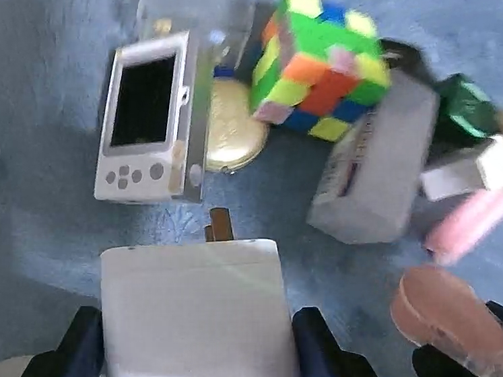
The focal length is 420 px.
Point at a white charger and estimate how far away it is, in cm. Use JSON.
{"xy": [195, 333], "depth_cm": 10.6}
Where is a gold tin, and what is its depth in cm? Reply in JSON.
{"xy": [236, 131], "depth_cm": 23.7}
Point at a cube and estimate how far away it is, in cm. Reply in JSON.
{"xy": [320, 71], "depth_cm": 19.7}
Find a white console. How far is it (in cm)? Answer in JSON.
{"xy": [145, 118], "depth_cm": 22.3}
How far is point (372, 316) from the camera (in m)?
0.25
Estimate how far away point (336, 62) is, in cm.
19.6
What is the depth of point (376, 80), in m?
0.20
